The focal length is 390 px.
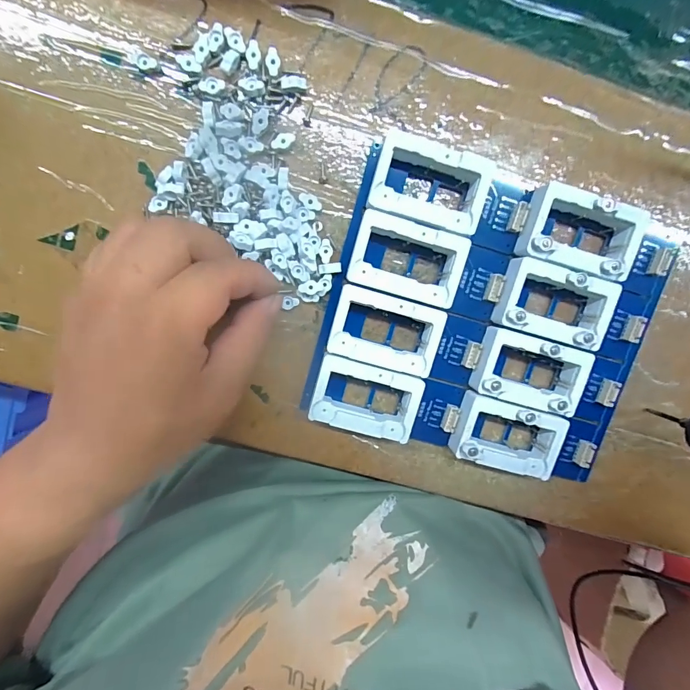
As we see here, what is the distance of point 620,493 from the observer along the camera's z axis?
260 mm

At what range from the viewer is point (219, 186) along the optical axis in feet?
0.698

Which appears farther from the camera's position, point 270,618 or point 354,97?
point 354,97

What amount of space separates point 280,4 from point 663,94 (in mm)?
221

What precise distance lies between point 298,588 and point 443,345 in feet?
0.522

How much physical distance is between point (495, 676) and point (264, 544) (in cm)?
15.5

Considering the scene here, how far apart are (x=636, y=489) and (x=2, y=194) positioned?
425 millimetres

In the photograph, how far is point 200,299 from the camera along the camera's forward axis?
0.532ft

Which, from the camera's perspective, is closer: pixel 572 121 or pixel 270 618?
pixel 270 618

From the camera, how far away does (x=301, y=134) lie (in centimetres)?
21.6

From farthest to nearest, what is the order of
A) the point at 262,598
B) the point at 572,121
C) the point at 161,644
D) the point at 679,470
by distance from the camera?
the point at 679,470, the point at 572,121, the point at 262,598, the point at 161,644

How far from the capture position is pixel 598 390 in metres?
0.242

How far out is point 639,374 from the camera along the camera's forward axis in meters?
0.246

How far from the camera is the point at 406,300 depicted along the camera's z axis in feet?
0.718

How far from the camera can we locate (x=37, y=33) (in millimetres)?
202

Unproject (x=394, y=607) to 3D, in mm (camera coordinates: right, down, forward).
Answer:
(27, 145, 214)

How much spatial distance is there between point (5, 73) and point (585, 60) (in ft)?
1.035

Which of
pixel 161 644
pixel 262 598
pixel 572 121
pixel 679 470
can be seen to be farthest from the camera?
pixel 679 470

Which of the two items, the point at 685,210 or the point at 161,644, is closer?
the point at 161,644

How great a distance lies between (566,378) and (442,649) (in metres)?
0.168

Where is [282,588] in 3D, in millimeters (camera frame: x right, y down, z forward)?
(-33, 129, 206)

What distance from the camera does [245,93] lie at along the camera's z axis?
0.207m

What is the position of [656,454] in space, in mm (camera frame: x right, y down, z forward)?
(204, 71, 254)
